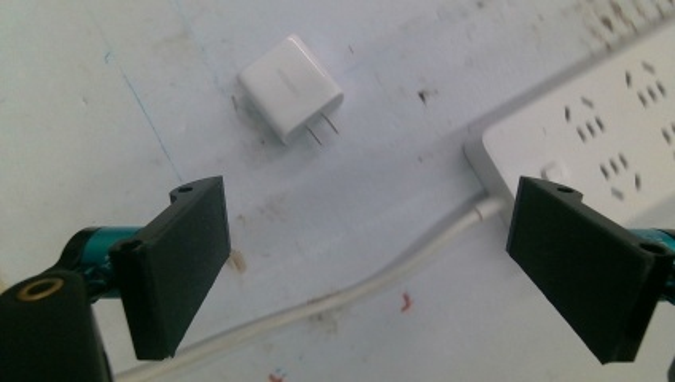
Quick check: how far is the surface at 306,69 from the small white square plug-in charger @ 290,88, in millimetres?
=> 15 millimetres
dist the surface at 658,174 to the surface at 357,201, in millimetres?
=> 175 millimetres
I'd like the distance from the camera to the small white square plug-in charger @ 290,88. I need it in millimetres.
=> 206 millimetres
the depth at the surface at 306,69, in millimetres?
=> 206 millimetres
Depth estimate for the surface at 357,201, please. I need it in millimetres.
=> 225 millimetres
How far does the camera sit from the surface at 655,38, in millimetres?
=> 202 millimetres
